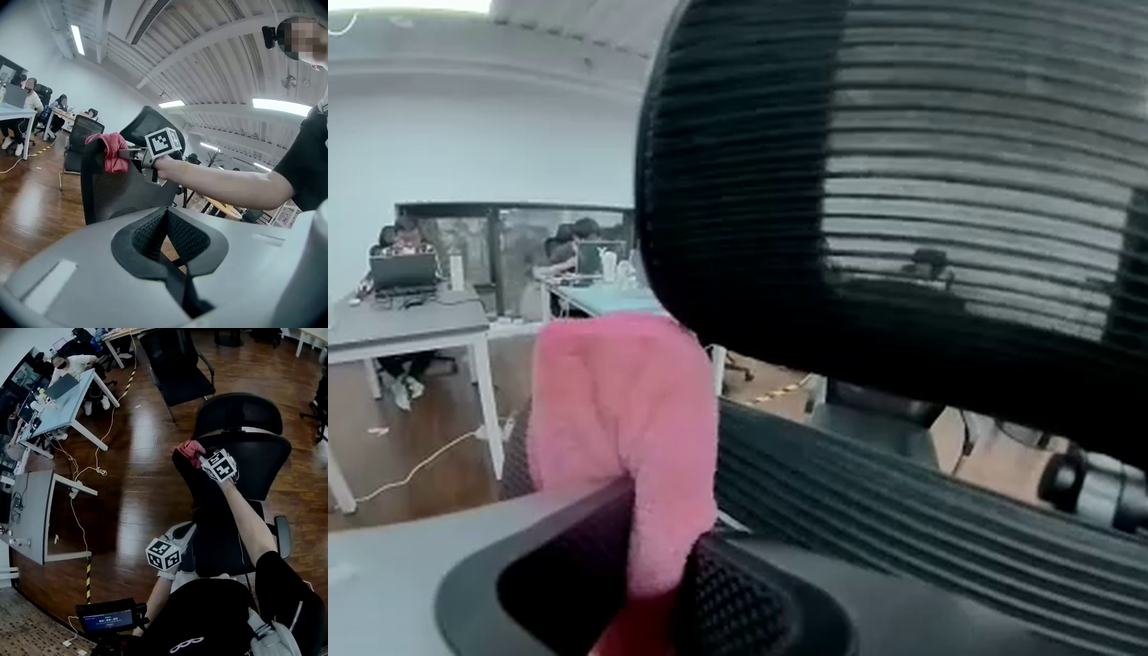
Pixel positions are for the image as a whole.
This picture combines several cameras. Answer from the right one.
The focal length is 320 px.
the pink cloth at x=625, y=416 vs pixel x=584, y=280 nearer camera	the pink cloth at x=625, y=416
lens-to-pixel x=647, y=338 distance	0.102 m
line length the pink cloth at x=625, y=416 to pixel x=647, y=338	0.026 m
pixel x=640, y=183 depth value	0.074 m
